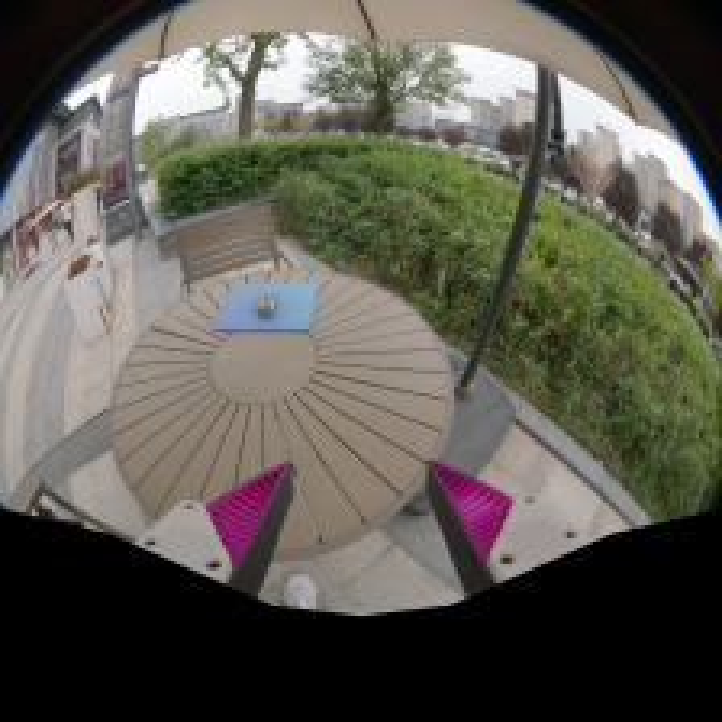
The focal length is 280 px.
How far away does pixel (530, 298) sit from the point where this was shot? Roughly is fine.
Roughly 136 cm.

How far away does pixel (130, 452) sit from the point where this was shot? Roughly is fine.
Roughly 38 cm.

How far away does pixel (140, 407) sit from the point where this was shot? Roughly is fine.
Roughly 45 cm.

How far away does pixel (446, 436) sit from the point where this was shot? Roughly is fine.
Roughly 49 cm.

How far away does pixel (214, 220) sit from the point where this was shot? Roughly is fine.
Roughly 106 cm.

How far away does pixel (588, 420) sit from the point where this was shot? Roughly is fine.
Roughly 125 cm.

